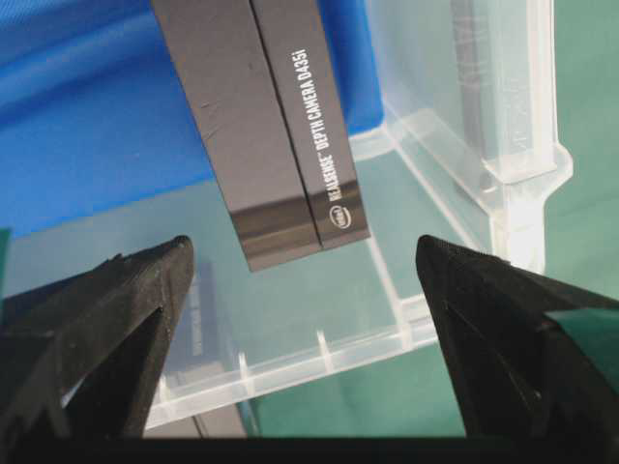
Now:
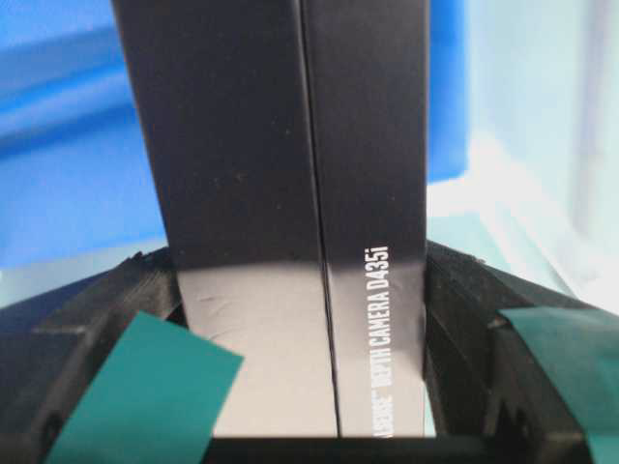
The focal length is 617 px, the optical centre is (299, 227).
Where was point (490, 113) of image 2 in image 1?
[399, 63]
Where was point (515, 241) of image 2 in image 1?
[430, 170]
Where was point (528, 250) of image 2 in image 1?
[439, 176]
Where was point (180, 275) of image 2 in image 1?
moved
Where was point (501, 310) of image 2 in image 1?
on the gripper
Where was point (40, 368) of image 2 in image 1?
on the gripper
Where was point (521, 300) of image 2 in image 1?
on the gripper
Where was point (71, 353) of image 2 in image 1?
on the gripper
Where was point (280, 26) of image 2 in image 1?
out of view
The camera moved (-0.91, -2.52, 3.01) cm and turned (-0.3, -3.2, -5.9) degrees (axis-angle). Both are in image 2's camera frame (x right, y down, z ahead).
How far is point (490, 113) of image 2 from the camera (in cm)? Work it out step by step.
Same point in image 1: (399, 63)
Lens distortion: small
Corrected for the turn = (399, 63) rotated by (0.3, 3.2, 5.9) degrees = (452, 71)
Shift in y = 71 − 113 = -42 px
Pixels from centre = 71 − 227 = -156 px
Depth = (focal length × move down − pixels from centre × move ahead) ÷ shift = (617 × (-2.52) − (-156) × 3.01) ÷ (-42) = (-1554.84 − (-469.56)) ÷ (-42) = -1085.28 ÷ (-42) = 25.8 cm
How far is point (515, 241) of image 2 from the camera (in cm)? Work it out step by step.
Same point in image 1: (430, 170)
Lens distortion: small
Corrected for the turn = (430, 170) rotated by (0.3, 3.2, 5.9) degrees = (472, 182)
Shift in y = 182 − 241 = -59 px
Pixels from centre = 182 − 227 = -45 px
Depth = (focal length × move down − pixels from centre × move ahead) ÷ shift = (617 × (-2.52) − (-45) × 3.01) ÷ (-59) = (-1554.84 − (-135.45)) ÷ (-59) = -1419.39 ÷ (-59) = 24.1 cm
